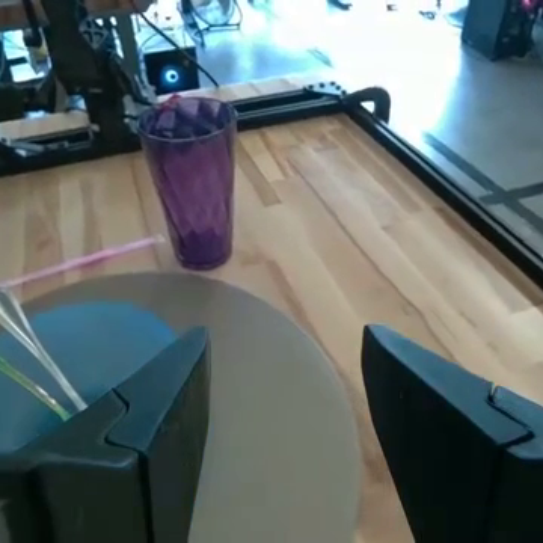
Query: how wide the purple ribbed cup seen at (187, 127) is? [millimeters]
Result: 72 mm
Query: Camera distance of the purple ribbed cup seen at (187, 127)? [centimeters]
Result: 47.0 cm
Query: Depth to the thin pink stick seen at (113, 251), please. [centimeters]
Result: 55.1 cm
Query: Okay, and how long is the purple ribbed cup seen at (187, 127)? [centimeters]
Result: 16.8 cm
